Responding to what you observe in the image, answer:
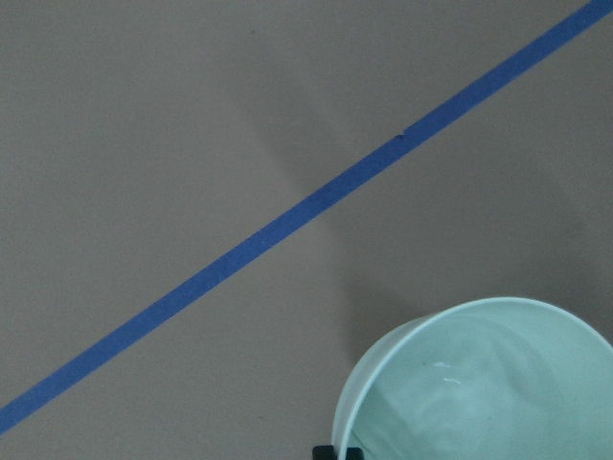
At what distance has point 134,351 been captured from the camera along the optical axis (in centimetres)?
21.1

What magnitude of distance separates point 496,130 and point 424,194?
4.7 cm

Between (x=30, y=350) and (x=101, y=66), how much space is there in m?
0.135

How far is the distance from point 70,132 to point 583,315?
26.5 centimetres

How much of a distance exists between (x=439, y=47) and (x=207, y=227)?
0.140 m

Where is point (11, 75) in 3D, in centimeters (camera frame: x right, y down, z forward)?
(-13.3, -7.1, 20.0)

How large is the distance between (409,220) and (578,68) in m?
0.113

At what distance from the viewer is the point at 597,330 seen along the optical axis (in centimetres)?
22.7

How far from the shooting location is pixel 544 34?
8.51 inches

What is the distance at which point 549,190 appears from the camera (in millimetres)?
221

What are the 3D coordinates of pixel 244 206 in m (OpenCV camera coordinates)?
(-0.029, -0.012, 0.210)

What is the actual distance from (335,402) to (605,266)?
15.3 centimetres

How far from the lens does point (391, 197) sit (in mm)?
215

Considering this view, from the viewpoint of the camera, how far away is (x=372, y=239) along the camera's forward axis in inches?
8.50

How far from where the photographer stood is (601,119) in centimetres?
22.1

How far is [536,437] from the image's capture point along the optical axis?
8.13 inches

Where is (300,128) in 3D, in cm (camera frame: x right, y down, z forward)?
(-0.3, -4.9, 21.0)

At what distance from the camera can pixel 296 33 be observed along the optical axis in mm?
208
